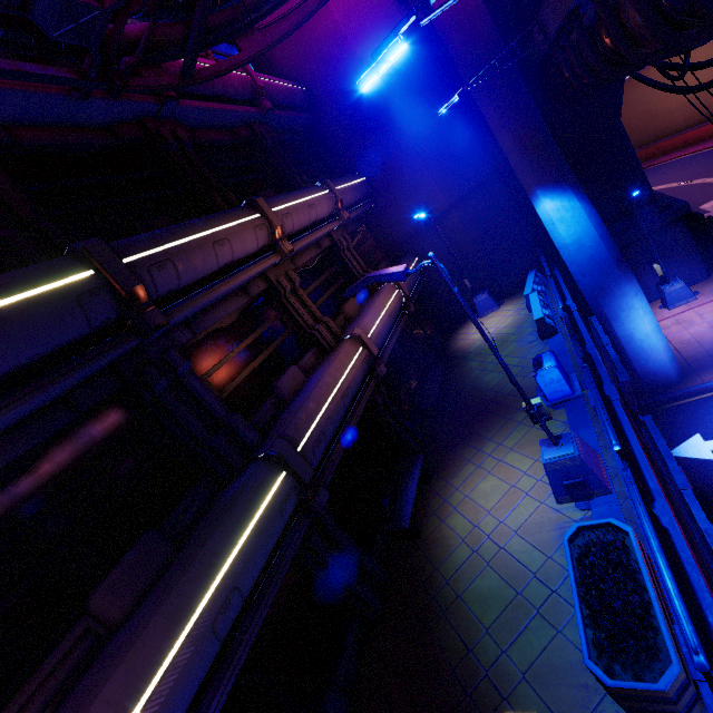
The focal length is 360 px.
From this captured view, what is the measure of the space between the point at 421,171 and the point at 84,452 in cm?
1692

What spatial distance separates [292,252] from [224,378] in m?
4.30

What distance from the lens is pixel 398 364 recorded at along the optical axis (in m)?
14.9

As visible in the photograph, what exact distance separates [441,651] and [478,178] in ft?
60.1

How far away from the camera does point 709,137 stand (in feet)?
97.7

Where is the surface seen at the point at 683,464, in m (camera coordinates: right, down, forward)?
(10.09, 3.32, 11.00)

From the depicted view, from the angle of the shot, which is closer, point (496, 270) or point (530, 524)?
point (530, 524)

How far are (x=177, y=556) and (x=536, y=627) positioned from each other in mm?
6015

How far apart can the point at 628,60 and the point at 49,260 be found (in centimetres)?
1091

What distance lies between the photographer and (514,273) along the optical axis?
728 inches

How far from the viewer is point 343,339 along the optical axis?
10977mm

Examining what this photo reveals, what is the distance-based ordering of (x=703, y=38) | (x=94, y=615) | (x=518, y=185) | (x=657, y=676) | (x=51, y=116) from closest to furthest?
(x=657, y=676)
(x=94, y=615)
(x=703, y=38)
(x=51, y=116)
(x=518, y=185)

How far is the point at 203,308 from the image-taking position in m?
8.03

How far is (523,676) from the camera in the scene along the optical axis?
559 cm

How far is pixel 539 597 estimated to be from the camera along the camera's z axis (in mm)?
6332

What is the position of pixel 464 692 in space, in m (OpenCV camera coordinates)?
(1.78, 5.58, 5.92)

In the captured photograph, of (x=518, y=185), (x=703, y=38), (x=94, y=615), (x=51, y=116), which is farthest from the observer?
(x=518, y=185)

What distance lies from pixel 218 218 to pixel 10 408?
5.70m

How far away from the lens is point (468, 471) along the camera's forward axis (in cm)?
996

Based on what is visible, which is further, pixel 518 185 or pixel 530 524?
pixel 518 185

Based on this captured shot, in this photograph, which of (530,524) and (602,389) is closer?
(530,524)

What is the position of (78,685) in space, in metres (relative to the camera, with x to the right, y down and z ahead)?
(-3.35, 3.97, 4.30)

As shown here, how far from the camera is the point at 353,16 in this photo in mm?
15180
